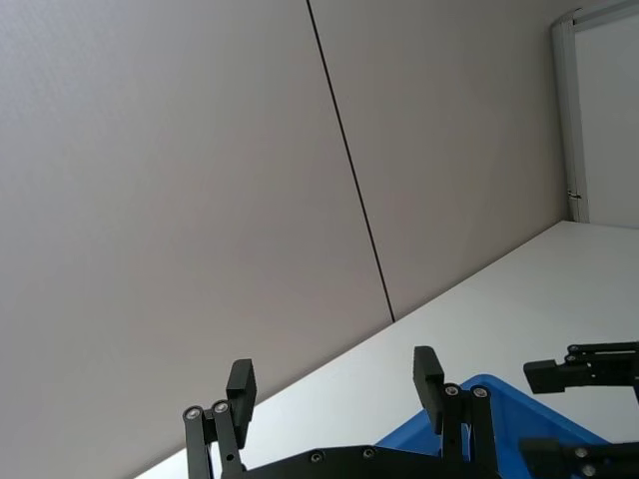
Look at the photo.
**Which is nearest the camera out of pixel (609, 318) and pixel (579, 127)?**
pixel (609, 318)

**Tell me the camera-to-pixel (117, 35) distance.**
39 cm

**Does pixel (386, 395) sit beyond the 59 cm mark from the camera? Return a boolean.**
false

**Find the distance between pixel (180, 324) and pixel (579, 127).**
72 cm

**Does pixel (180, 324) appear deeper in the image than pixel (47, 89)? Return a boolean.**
true

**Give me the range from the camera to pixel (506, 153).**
67 cm

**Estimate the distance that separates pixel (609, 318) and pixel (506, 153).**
31 cm

